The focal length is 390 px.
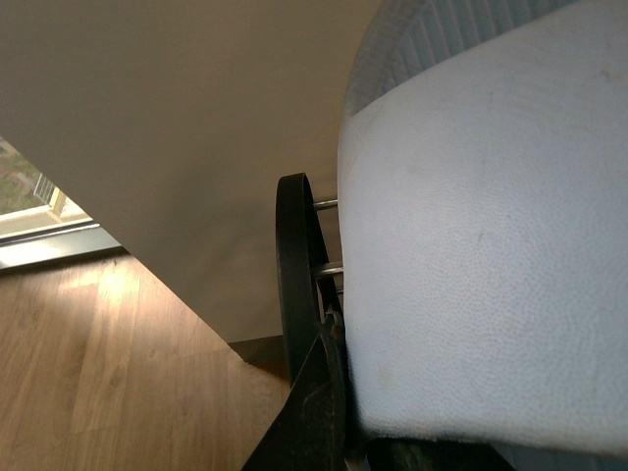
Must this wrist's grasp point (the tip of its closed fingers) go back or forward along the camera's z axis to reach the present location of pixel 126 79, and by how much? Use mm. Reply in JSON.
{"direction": "forward", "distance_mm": 125}

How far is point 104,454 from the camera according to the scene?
662 mm

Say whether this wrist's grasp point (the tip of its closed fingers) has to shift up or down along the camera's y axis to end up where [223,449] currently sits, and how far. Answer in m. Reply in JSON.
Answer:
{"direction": "down", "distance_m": 0.324}

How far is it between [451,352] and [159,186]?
28.7 centimetres

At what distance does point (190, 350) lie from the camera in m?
0.75

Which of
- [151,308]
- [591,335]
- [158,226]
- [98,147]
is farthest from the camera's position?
[151,308]

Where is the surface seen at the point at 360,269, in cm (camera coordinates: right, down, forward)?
(0.9, 0.5, 7.7)

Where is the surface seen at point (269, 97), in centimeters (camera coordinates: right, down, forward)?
(-2.7, -8.9, 24.1)

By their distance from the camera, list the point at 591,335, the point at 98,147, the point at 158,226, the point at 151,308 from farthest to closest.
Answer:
the point at 151,308
the point at 158,226
the point at 98,147
the point at 591,335

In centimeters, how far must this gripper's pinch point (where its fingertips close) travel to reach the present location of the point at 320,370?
3.2

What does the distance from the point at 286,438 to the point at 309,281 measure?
104mm

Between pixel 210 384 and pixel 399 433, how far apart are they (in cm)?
71.4

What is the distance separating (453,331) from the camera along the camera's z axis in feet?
0.20

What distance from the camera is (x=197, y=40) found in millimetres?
210

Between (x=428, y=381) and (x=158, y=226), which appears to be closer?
(x=428, y=381)

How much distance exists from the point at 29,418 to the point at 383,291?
2.944ft

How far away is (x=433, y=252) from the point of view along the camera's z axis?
2.56 inches

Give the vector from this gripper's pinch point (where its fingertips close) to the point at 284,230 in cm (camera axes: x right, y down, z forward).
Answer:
(-2.3, -2.7, 8.2)

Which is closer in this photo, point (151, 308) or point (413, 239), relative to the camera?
point (413, 239)

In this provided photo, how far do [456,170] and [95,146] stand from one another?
269 mm

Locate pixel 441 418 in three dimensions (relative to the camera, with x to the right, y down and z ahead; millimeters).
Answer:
(20, 28, 61)

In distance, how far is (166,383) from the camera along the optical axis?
0.72m

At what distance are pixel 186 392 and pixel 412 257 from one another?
733 mm

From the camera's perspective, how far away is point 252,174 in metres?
0.30

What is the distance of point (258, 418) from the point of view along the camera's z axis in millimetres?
665

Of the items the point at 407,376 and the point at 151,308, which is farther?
the point at 151,308

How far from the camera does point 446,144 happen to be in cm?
7.0
